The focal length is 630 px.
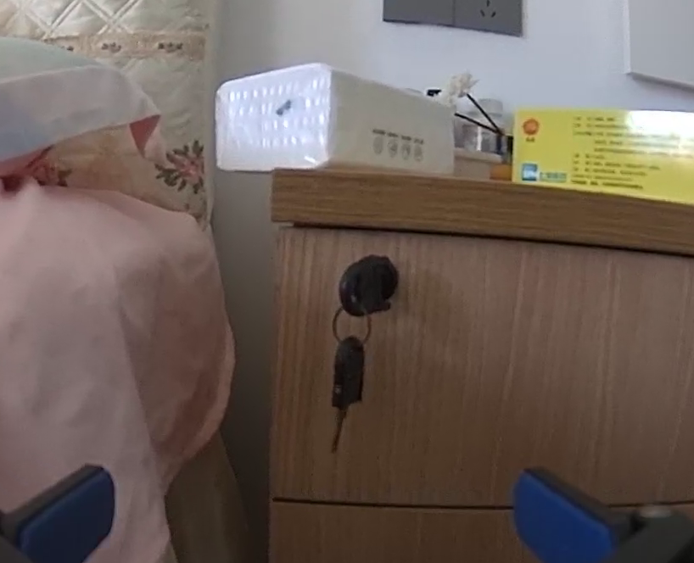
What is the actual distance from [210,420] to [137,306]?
0.420 feet

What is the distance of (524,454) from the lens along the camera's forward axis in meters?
0.312

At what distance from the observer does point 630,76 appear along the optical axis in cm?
72.6

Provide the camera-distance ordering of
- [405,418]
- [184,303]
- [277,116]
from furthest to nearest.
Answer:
[184,303] > [277,116] > [405,418]

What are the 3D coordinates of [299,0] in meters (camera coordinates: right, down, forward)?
(-0.055, -0.339, 0.702)

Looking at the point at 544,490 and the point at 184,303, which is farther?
the point at 184,303

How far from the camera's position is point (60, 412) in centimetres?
20.9

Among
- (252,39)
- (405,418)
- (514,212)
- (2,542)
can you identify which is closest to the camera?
(2,542)

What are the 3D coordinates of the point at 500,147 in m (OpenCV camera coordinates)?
(0.166, -0.147, 0.657)

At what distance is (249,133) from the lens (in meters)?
0.351

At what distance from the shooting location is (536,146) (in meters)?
0.377

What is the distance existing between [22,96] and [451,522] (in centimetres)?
34.9

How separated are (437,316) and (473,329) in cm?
1.9

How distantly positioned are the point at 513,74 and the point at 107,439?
25.73 inches

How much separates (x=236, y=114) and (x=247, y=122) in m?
0.011

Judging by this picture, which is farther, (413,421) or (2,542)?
(413,421)

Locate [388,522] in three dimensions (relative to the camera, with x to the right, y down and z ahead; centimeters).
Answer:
(2.3, 12.8, 31.8)

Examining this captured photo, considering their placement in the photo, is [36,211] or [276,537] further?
[276,537]

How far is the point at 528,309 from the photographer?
0.302 meters

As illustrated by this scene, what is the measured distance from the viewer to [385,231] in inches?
11.66

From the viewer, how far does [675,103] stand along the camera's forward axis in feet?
2.398

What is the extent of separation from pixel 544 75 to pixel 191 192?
1.469 feet

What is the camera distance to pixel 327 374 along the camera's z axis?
30.6 centimetres
